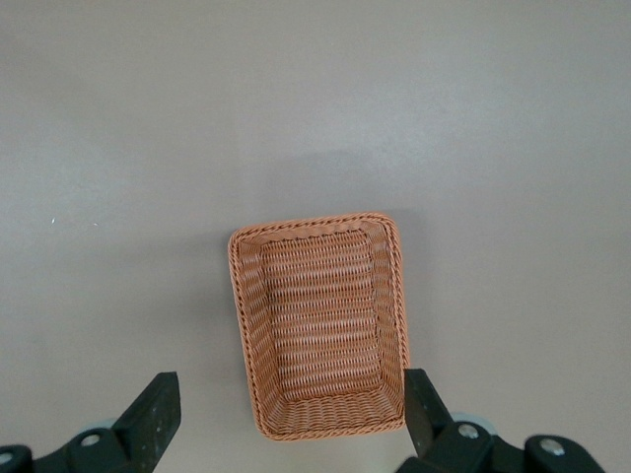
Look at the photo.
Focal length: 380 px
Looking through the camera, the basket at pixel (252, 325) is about fifty-seven centimetres away.
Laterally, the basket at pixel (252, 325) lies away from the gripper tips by eight centimetres to the left.
